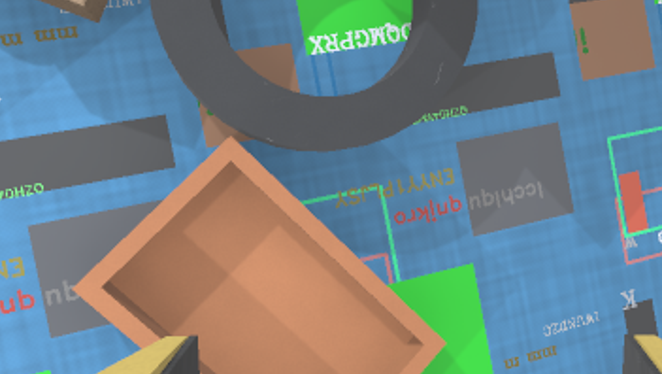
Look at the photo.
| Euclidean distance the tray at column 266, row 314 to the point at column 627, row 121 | 16.8cm |
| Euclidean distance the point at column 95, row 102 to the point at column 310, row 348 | 11.5cm |
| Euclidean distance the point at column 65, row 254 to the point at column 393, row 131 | 11.8cm |
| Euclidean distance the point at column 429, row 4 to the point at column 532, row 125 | 7.0cm |
